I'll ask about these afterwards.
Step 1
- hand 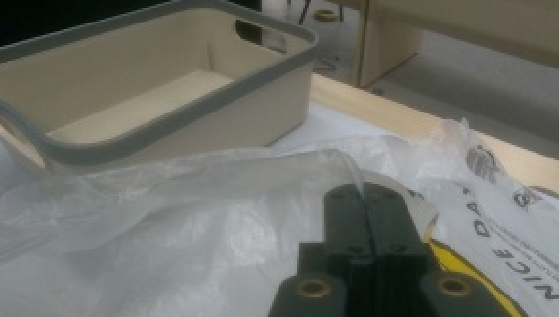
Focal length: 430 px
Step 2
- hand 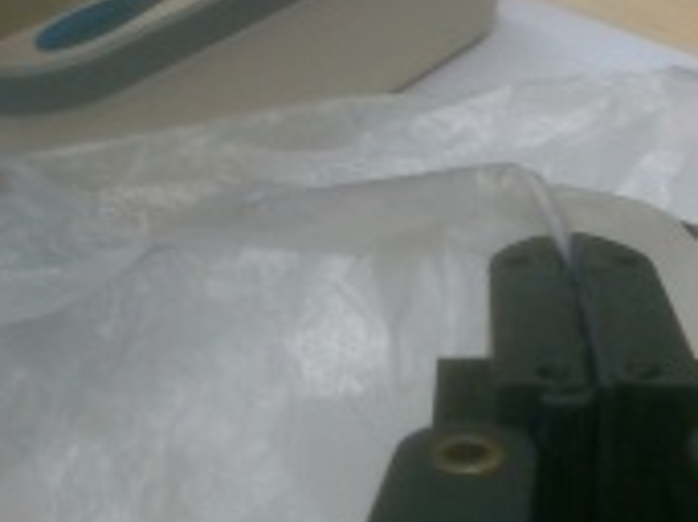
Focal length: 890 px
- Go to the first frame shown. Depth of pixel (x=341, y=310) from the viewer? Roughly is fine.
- Approximately 6cm.
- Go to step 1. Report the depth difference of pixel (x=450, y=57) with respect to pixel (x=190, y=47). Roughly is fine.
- Approximately 178cm.
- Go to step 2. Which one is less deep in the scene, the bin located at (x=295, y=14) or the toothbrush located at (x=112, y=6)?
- The bin.
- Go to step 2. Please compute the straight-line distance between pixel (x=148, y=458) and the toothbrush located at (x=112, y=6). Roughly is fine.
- Approximately 28cm.
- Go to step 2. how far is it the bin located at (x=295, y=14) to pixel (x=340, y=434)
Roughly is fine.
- Approximately 16cm.
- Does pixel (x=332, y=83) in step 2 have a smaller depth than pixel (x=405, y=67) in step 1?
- Yep.
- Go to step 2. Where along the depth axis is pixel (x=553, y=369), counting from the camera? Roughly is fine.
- Approximately 8cm.
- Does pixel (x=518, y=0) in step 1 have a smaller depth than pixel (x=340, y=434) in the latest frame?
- Nope.
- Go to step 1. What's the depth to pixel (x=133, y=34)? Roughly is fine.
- Approximately 48cm.
